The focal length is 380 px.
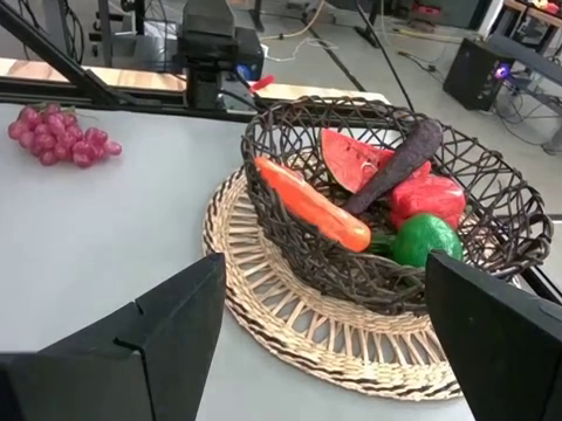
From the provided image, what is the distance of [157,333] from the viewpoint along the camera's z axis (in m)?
0.065

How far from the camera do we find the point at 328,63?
336.4 cm

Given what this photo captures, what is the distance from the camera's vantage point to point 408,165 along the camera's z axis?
43.4 cm

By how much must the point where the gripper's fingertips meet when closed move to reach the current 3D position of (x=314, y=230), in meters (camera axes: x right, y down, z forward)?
(0.010, -0.002, 0.173)

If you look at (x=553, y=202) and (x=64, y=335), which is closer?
(x=64, y=335)

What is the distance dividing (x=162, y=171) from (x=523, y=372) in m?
0.470

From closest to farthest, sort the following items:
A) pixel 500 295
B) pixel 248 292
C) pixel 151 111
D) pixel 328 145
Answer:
pixel 500 295, pixel 248 292, pixel 328 145, pixel 151 111

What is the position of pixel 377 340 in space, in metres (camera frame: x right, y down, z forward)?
(0.089, 0.119, 0.345)

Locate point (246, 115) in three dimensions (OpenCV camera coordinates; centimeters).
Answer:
(-5.4, -15.1, 60.6)

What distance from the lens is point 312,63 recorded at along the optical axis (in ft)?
10.765

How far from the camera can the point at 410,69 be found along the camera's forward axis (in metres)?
3.742

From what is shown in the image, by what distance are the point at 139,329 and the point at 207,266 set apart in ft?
0.102

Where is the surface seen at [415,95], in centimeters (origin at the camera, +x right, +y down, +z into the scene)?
(116.3, -99.8, 323.2)

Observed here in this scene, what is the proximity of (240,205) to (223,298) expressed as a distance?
0.356 meters

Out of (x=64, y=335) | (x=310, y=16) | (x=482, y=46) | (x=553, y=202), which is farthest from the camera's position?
(x=310, y=16)

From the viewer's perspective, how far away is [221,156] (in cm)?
53.3

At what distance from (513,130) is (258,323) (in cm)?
338.7

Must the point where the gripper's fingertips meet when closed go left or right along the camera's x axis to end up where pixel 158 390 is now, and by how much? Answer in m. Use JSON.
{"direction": "left", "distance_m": 0.036}

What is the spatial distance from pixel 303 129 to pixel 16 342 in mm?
364

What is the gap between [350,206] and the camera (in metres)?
0.455

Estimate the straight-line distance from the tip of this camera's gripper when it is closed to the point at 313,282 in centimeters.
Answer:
25.1

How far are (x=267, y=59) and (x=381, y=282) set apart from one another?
3.197 meters

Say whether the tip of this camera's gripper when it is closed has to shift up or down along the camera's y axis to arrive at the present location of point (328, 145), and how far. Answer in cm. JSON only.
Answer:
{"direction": "up", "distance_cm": 9.6}

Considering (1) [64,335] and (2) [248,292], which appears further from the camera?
(2) [248,292]

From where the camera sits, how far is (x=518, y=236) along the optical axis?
0.350 m

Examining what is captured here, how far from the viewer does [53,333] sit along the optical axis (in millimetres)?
309

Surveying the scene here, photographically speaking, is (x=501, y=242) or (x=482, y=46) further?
(x=482, y=46)
